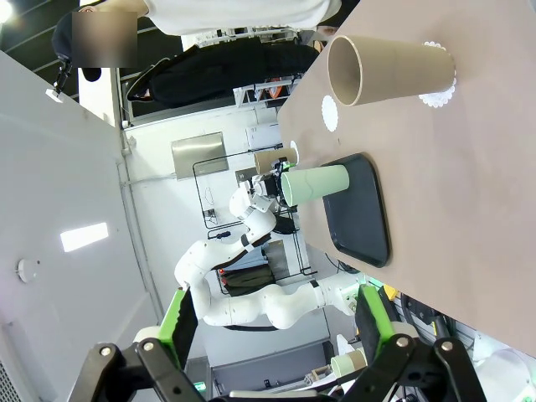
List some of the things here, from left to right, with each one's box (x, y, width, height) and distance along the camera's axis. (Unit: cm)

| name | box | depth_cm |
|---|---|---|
| metal clothes rack | [192, 143, 125, 152] | 448.6 |
| brown paper cup | [254, 147, 43, 27] | 111.3 |
| light green cup | [281, 165, 68, 41] | 70.2 |
| white paper doily | [322, 95, 16, 37] | 75.2 |
| black plastic tray | [323, 154, 67, 114] | 74.2 |
| brown paper cup | [327, 36, 128, 70] | 28.0 |
| white paper doily | [419, 42, 37, 66] | 37.9 |

